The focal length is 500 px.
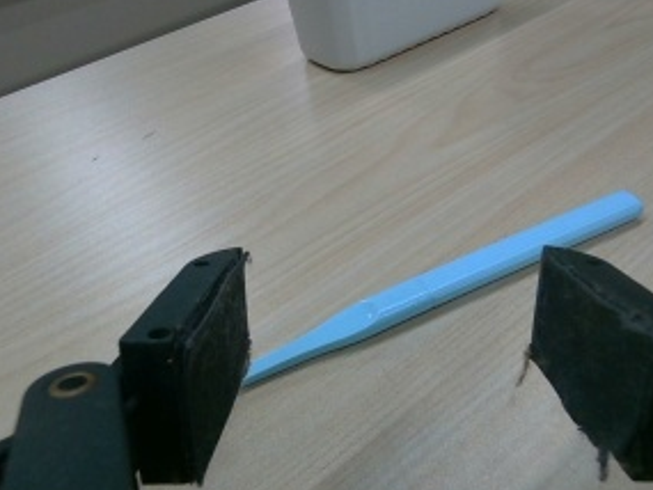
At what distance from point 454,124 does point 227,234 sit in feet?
0.40

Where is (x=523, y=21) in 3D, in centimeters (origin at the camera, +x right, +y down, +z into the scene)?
(13.3, -15.1, 32.7)

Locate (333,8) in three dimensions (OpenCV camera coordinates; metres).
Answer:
(0.004, -0.136, 0.285)

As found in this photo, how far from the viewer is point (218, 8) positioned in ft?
5.01

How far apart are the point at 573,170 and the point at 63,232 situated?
0.23 meters

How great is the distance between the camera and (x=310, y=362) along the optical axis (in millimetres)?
155

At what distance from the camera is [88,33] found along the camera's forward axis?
53.41 inches

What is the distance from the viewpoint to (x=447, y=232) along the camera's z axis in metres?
0.19

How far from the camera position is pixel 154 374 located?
70 millimetres

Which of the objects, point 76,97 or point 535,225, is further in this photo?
point 76,97

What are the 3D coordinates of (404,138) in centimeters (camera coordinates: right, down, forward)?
(3.9, -5.3, 24.4)

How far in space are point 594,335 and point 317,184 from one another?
0.16m

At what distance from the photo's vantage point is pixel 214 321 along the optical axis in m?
0.08

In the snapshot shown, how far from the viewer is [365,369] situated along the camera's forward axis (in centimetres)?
14.8

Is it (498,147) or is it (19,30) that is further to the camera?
(19,30)

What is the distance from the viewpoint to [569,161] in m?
0.20

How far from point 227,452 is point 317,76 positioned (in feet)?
0.81

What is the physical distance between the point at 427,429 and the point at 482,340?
0.109 ft

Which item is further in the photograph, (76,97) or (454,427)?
(76,97)

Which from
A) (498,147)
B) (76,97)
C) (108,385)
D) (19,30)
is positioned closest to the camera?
(108,385)

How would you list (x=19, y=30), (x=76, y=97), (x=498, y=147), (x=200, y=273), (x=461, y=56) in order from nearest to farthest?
(x=200, y=273), (x=498, y=147), (x=461, y=56), (x=76, y=97), (x=19, y=30)

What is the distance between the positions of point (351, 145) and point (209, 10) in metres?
1.47

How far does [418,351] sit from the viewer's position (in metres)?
0.15
